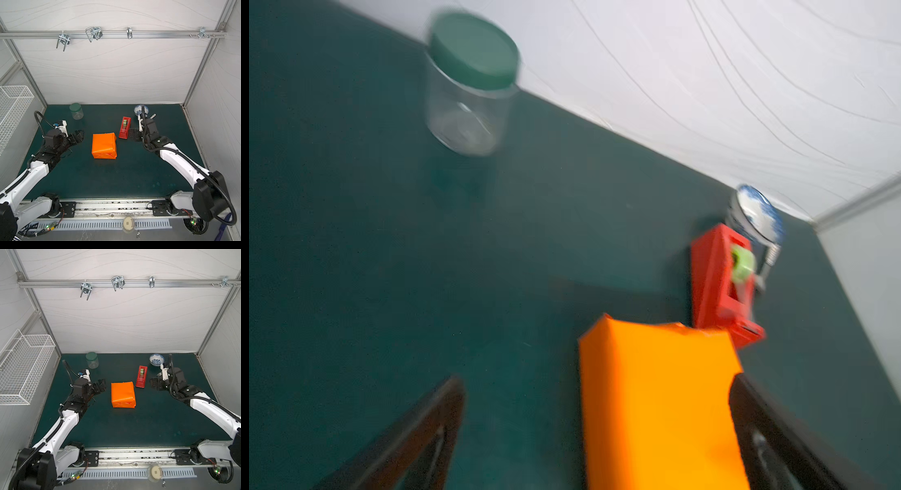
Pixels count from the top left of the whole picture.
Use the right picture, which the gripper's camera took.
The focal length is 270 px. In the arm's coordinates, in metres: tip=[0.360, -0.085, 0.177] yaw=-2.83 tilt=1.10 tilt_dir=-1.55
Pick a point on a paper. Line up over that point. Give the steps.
Paper: at (658, 403)
Spot straight below the gripper: (487, 409)
Gap right in the image ≈ 0.109 m
Gap up in the image ≈ 0.003 m
Image right, in the arm's axes = (cos(yaw), sin(yaw)) = (cos(-2.83), sin(-2.83)) = (-0.952, -0.307)
Image up, in the arm's axes = (-sin(yaw), cos(yaw)) = (0.307, -0.952)
Move = gap right × image right + gap up × image up = 0.109 × (-0.952, -0.307) + 0.003 × (0.307, -0.952) = (-0.103, -0.036) m
Goal = tip + move = (0.360, -0.085) + (-0.103, -0.036) = (0.257, -0.121) m
Distance to move = √((-0.103)² + (-0.036)²) = 0.109 m
Lined up before the move (within 0.02 m)? 0.109 ≥ 0.02, so no
